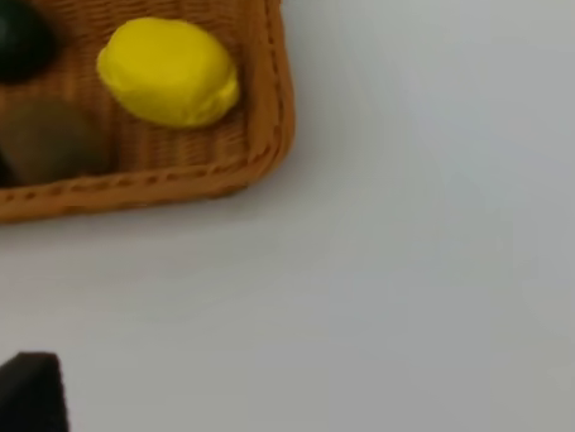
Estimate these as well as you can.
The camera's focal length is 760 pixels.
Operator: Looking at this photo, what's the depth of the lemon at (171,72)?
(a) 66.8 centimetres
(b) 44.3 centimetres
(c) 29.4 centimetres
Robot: b
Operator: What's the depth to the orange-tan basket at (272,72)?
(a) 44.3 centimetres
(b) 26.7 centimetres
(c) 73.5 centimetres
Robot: a
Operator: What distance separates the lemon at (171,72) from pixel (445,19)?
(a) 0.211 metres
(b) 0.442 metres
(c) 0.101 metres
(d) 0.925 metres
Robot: a
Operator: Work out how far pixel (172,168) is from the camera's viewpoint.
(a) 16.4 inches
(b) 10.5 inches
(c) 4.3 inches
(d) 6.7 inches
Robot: a
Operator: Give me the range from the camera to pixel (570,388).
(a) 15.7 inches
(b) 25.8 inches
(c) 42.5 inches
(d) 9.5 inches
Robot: a
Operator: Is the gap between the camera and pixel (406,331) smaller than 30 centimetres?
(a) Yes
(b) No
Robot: b
